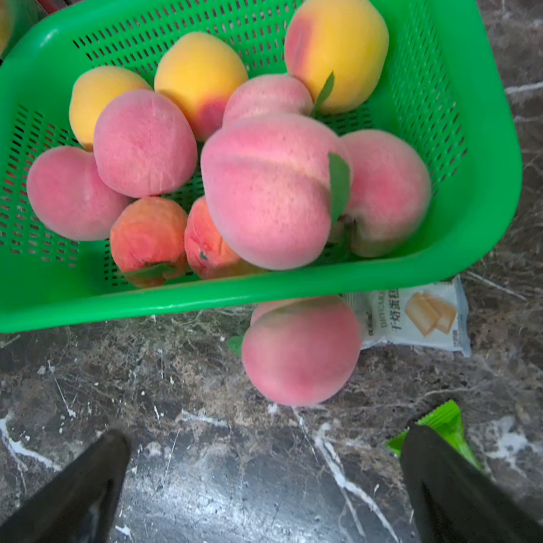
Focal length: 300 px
In the frame, are the jaws right or left of the green basket at (35, 279)?
Answer: right
Horizontal direction for moving the white snack packet to the green basket at (35, 279)? (left/right)
Answer: left
Image-space vertical direction of the green basket at (35, 279) relative to the leaf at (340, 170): up or down?
Answer: down
